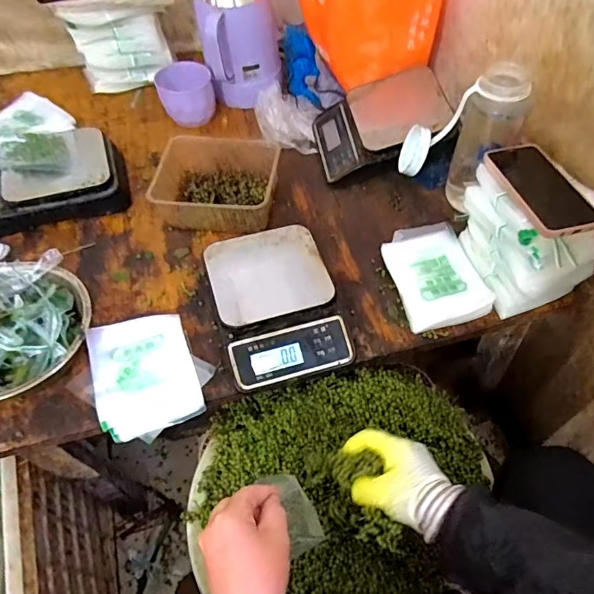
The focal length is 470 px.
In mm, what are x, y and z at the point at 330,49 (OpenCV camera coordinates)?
(63, -411, 859)

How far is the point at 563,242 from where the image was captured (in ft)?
1.76

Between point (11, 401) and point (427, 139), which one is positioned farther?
point (427, 139)

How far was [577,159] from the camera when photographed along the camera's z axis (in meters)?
0.59

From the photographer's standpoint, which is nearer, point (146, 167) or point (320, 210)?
point (320, 210)

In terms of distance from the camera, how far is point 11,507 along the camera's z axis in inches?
24.38

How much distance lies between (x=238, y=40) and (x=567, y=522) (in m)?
0.86

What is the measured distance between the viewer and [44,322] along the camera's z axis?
58.2cm

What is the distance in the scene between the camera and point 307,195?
2.539 ft

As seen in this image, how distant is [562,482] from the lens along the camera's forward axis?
45.0 centimetres

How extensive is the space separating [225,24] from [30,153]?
0.36 metres

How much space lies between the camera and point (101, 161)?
76.4 centimetres

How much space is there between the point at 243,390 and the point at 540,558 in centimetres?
35.8

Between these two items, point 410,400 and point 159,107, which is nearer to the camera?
point 410,400

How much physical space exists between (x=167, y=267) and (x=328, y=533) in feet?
1.39

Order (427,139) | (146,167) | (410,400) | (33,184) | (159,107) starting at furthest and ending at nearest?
(159,107) > (146,167) > (33,184) > (427,139) > (410,400)

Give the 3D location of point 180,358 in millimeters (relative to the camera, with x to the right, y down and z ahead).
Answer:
(-137, 78, 580)

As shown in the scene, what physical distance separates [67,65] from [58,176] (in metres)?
0.41

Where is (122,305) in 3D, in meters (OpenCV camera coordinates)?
(-0.227, 0.017, 0.661)

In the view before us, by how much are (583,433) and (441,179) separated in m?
0.45

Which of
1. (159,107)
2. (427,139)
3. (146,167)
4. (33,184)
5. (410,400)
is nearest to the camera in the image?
(410,400)

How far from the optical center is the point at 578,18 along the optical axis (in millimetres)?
550

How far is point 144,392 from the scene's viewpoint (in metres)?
0.55
